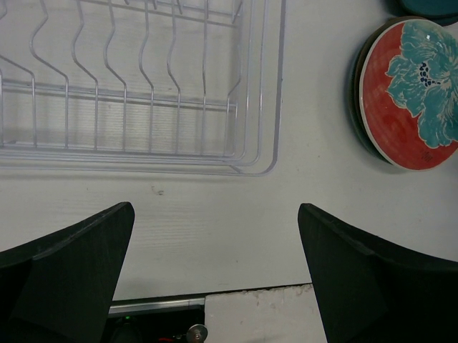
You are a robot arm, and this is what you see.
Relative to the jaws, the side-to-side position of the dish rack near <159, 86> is 7.7cm left.
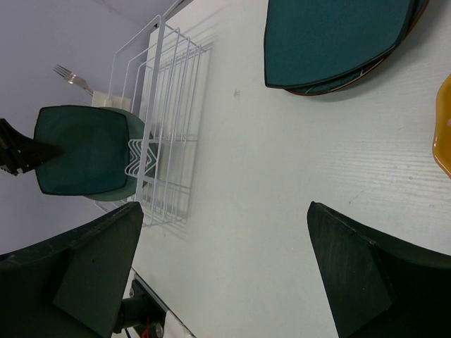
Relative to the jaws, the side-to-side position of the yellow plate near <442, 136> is 17.6cm right.
